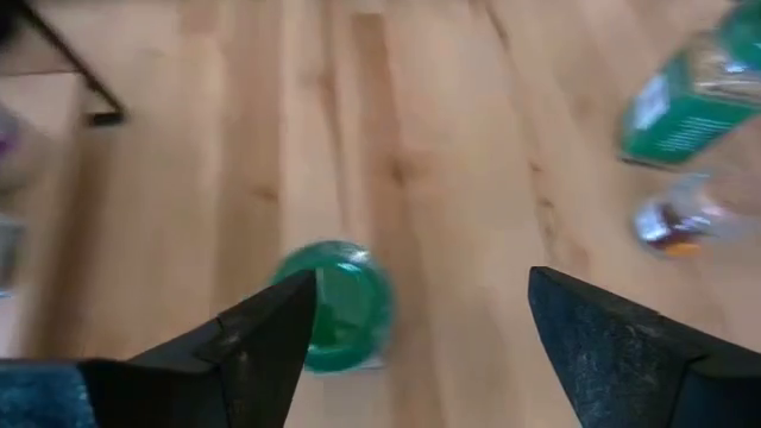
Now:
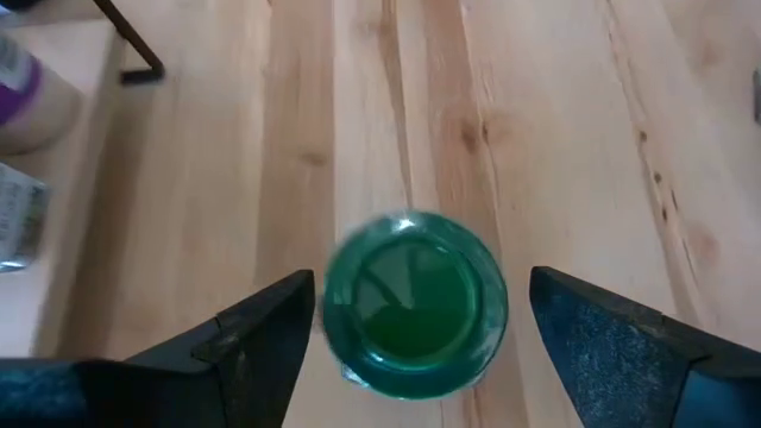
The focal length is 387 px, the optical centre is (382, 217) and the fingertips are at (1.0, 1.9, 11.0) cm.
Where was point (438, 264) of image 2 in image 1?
[343, 278]
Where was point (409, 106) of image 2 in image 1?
[347, 147]
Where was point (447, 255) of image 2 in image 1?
[350, 271]
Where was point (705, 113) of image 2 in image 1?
[583, 152]
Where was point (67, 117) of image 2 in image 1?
[39, 160]
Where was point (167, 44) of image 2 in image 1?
[129, 90]
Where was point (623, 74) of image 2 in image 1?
[520, 120]
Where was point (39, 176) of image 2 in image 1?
[18, 215]
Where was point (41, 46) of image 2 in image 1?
[13, 96]
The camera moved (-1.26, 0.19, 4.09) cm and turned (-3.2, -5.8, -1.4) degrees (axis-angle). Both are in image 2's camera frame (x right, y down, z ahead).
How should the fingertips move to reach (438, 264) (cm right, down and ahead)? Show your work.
Same point in image 1: (343, 278)
Lens distortion: small
With the camera's turn undone = (343, 278) rotated by (3.2, 5.8, 1.4) degrees = (381, 255)
Shift in x = 381 − 438 = -57 px
Pixels from centre = 381 − 382 = -1 px
Depth = (focal length × move right − pixels from centre × move ahead) / shift = (387 × (-1.26) − (-1) × 4.09) / (-57) = (-487.62 − (-4.09)) / (-57) = -483.53 / (-57) = 8.5 cm
Right of the camera = (x − centre x) × depth / focal length = (438 − 382) × 8.5 / 387 = 1.2 cm
Down from the camera = (y − centre y) × depth / focal length = (264 − 217) × 8.5 / 387 = 1.0 cm
Offset = (right, down, depth) − fingertips = (1.2, 1.0, 8.5) − (1.0, 1.9, 11.0) = (0.2, -0.9, -2.5) cm
Between the fingers? maybe
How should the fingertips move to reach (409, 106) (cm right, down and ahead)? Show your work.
Same point in image 1: (347, 147)
Lens distortion: small
With the camera's turn undone = (347, 147) rotated by (3.2, 5.8, 1.4) degrees = (388, 124)
Shift in x = 388 − 409 = -21 px
Pixels from centre = 388 − 382 = 6 px
Depth = (focal length × move right − pixels from centre × move ahead) / shift = (387 × (-1.26) − 6 × 4.09) / (-21) = (-487.62 − 24.54) / (-21) = -512.16 / (-21) = 24.4 cm
Right of the camera = (x − centre x) × depth / focal length = (409 − 382) × 24.4 / 387 = 1.7 cm
Down from the camera = (y − centre y) × depth / focal length = (106 − 217) × 24.4 / 387 = -7.0 cm
Offset = (right, down, depth) − fingertips = (1.7, -7.0, 24.4) − (1.0, 1.9, 11.0) = (0.7, -8.9, 13.4) cm
Between the fingers? no
